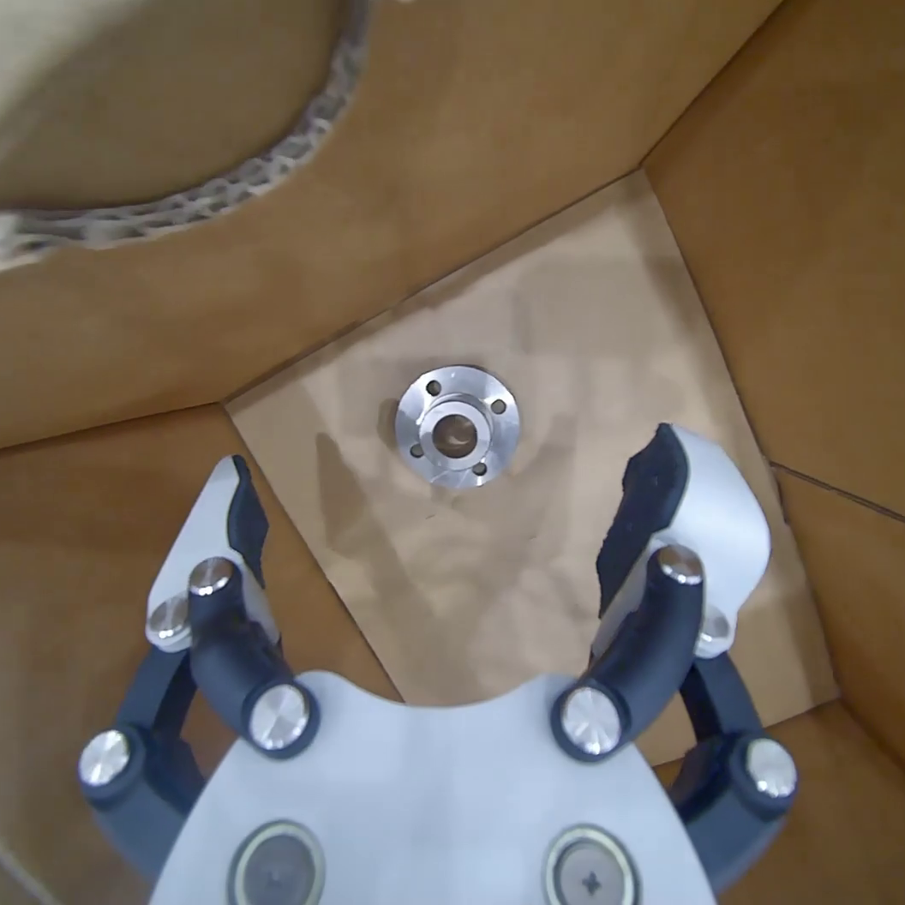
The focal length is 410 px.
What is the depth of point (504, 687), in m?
0.22
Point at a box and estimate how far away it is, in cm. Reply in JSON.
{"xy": [860, 257], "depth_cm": 9.9}
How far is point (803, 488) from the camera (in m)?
0.17
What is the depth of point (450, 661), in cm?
21.7
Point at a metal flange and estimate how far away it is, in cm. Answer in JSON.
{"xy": [457, 437], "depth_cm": 18.4}
